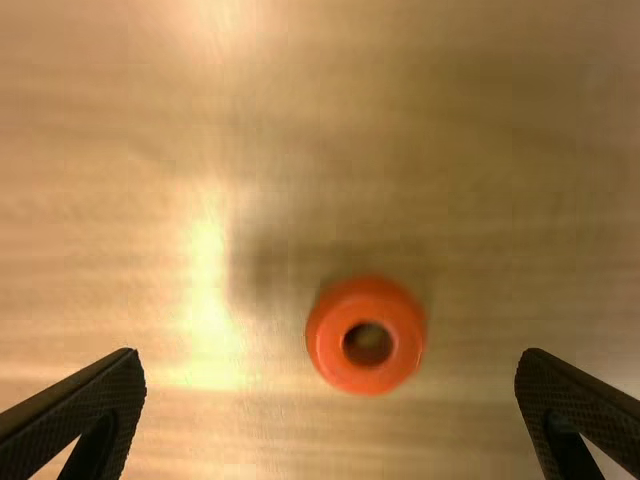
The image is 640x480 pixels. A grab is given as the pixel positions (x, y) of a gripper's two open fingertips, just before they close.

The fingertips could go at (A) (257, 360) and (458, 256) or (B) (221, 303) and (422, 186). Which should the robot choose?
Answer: A

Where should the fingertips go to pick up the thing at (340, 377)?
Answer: [[279, 341], [447, 305]]

